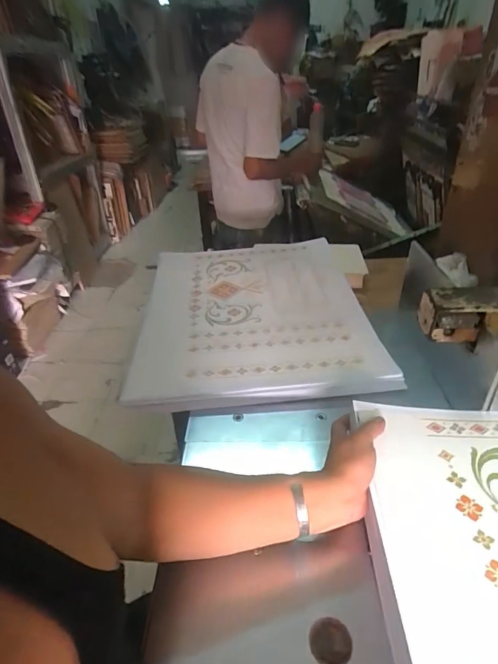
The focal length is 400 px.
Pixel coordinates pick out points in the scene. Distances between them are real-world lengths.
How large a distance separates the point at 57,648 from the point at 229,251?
0.98m

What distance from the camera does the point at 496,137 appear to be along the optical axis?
587 mm

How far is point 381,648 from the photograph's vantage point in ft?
1.25

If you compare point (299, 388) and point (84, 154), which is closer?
point (299, 388)

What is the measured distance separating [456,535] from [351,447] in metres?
0.14

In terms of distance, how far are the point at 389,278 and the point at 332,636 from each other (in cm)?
92.7

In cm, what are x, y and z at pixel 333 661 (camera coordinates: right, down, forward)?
(8.1, 31.6, 38.0)

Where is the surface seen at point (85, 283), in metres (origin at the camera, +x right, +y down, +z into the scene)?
(-1.007, -0.298, 2.454)

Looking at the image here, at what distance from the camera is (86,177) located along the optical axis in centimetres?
251.3

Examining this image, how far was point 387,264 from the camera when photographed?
119.0 cm

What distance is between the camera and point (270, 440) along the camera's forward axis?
0.62 meters

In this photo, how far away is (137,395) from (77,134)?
7.224 feet

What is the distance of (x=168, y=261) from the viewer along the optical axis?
40.82 inches

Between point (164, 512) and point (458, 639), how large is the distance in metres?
0.29

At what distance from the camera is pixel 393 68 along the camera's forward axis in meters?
1.80

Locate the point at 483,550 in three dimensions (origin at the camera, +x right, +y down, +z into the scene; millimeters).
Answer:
(239, 223, 402)

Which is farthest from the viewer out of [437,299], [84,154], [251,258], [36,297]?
[84,154]

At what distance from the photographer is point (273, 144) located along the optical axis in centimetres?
131.8

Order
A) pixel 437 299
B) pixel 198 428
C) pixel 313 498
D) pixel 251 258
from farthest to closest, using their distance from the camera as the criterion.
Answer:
pixel 251 258 > pixel 198 428 > pixel 437 299 > pixel 313 498

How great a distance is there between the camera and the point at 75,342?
6.845 feet

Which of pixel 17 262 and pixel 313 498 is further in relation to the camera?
pixel 17 262

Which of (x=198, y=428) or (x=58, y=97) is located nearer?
(x=198, y=428)

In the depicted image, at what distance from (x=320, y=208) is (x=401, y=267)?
345 mm
